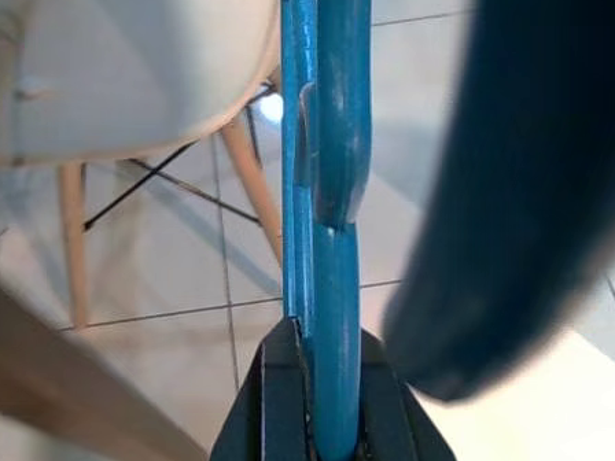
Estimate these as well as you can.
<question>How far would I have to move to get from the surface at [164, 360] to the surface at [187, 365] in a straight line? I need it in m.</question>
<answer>roughly 0.038 m</answer>
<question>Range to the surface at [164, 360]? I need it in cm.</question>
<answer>The depth is 83.2 cm.</answer>
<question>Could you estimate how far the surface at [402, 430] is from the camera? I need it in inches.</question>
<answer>Close to 2.8 in.</answer>
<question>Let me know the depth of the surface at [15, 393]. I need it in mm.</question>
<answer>It's roughly 282 mm from the lens.</answer>
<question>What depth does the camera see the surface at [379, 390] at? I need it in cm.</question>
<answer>7.8 cm or so.</answer>
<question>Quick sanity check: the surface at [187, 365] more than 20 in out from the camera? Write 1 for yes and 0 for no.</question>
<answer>1</answer>
